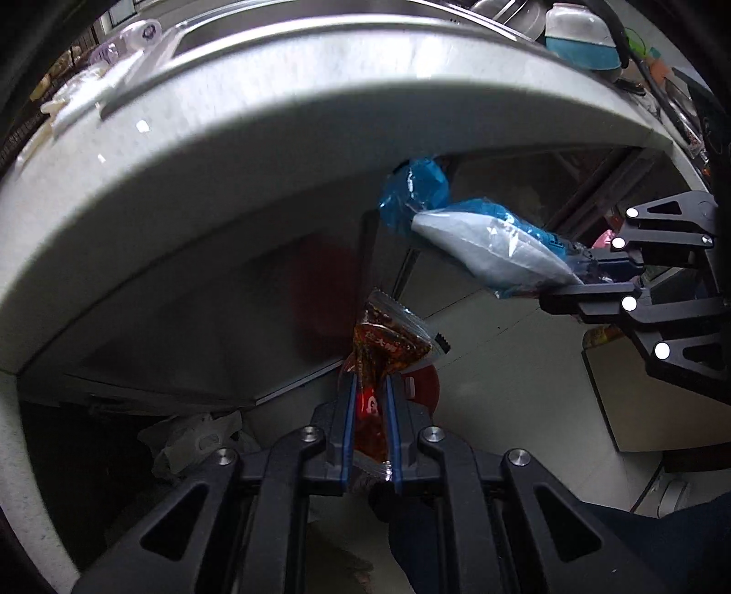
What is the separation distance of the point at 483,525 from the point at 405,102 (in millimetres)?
138

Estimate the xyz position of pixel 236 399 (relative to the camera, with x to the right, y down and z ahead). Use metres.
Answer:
(-0.309, 0.216, 0.572)

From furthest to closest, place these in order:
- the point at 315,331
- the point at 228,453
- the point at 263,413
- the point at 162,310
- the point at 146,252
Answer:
the point at 263,413 → the point at 315,331 → the point at 162,310 → the point at 146,252 → the point at 228,453

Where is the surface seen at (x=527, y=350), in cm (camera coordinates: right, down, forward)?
(53.7, 14.8, 83.7)

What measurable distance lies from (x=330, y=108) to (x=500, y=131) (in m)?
0.12

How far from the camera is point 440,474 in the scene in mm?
64

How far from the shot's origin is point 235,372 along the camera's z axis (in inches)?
15.38

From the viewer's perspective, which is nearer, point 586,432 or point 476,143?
point 476,143

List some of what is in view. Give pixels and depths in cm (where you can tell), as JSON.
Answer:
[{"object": "crumpled white bag", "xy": [192, 439]}, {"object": "brown sauce packet", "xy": [384, 343], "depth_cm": 13.5}]

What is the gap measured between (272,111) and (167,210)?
0.05m

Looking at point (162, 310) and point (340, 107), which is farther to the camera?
point (162, 310)

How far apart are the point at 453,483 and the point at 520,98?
17.4 cm

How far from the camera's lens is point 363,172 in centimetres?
13.0

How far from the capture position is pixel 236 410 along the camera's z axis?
60.3cm

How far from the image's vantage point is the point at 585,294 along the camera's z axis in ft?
0.40

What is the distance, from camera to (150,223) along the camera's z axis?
0.08m

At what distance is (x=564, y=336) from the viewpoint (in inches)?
34.18

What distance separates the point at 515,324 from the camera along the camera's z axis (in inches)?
34.09
